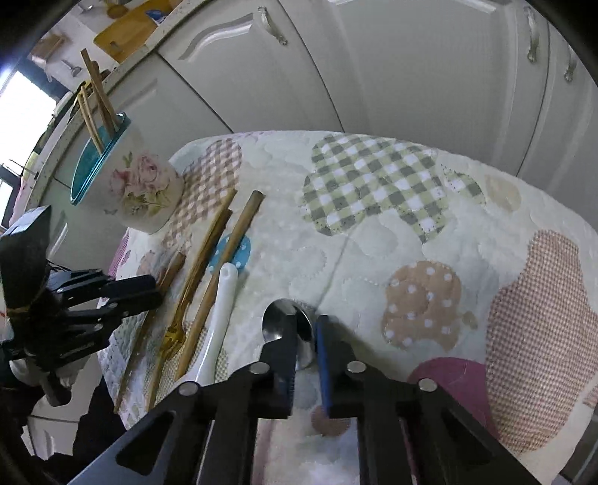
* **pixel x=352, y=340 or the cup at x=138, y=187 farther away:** The cup at x=138, y=187.
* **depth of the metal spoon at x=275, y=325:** 122 mm.
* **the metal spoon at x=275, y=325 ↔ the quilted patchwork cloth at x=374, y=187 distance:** 106 mm.
